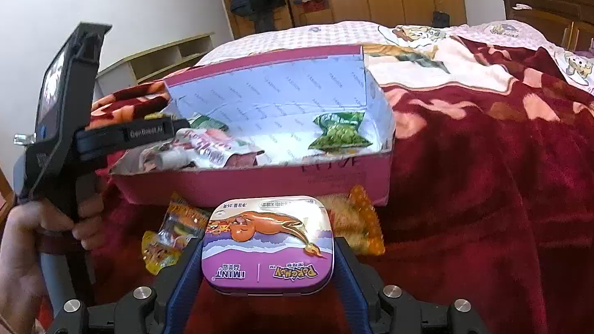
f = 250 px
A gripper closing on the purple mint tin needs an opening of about 2.3 inches.
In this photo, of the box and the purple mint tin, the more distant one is the box.
